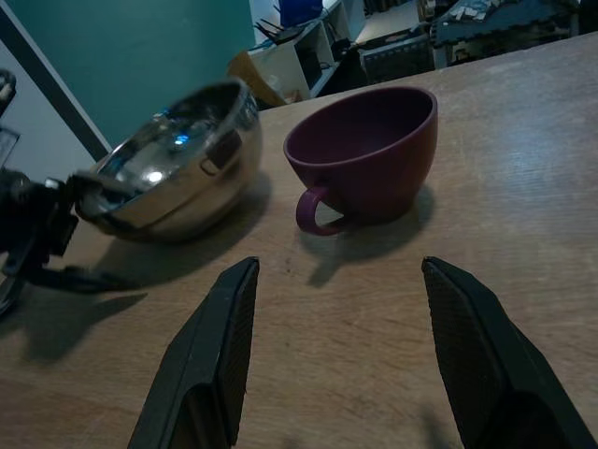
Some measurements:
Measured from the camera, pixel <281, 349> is 8.0 inches away.
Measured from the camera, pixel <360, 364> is 7.1 inches away.
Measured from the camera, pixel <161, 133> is 15.6 inches away.
